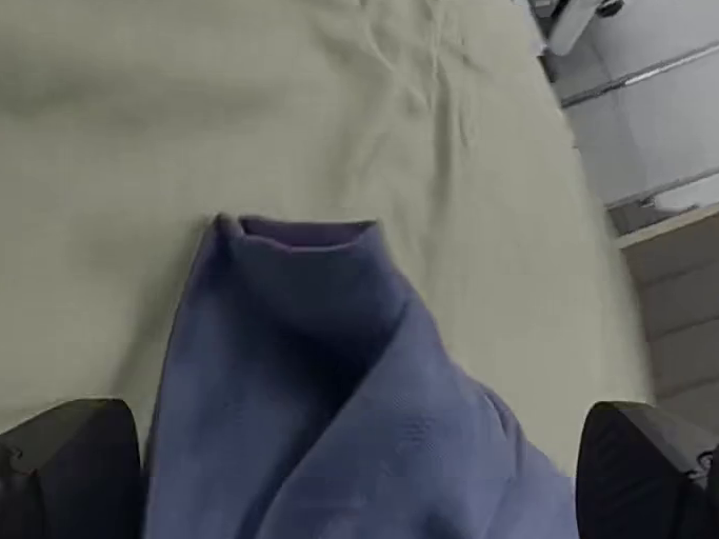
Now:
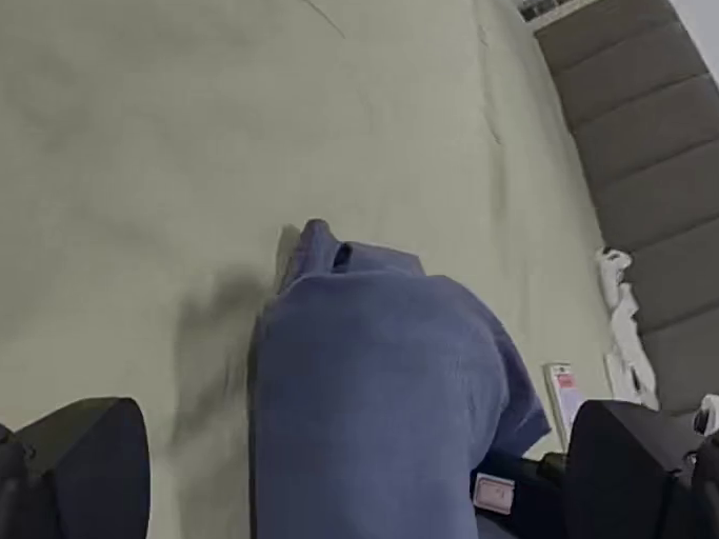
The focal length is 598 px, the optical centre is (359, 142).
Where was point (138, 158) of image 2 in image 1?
[507, 398]
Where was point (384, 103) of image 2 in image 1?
[565, 345]
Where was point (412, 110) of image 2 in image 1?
[574, 347]
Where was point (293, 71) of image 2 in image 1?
[538, 331]
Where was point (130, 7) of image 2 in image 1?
[496, 305]
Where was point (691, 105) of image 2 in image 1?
out of view
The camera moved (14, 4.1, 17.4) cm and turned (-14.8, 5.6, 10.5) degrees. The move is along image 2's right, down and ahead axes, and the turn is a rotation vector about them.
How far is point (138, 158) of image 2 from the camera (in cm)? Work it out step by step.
Same point in image 1: (507, 398)
Lens distortion: too large to triangulate
Depth ~ 18.0 cm
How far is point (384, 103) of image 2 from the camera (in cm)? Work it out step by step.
Same point in image 1: (565, 345)
Lens distortion: too large to triangulate
Depth ~ 38.0 cm
